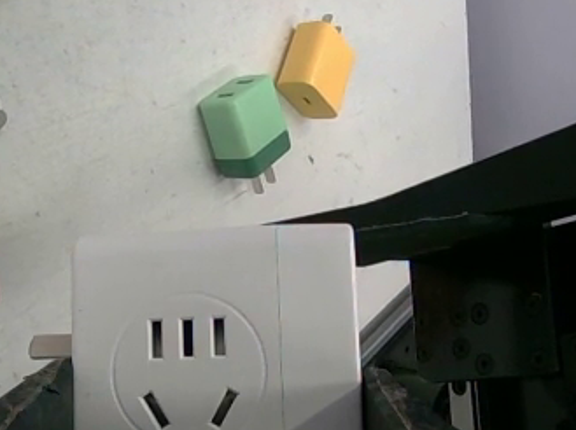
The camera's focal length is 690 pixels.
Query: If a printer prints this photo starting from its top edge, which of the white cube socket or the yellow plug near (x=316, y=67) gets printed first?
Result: the yellow plug
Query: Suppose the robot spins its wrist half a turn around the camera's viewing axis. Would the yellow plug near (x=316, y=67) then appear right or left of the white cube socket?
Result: left
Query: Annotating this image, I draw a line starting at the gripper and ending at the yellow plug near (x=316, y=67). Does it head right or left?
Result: right
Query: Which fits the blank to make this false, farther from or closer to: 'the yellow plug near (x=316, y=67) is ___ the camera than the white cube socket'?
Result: closer to
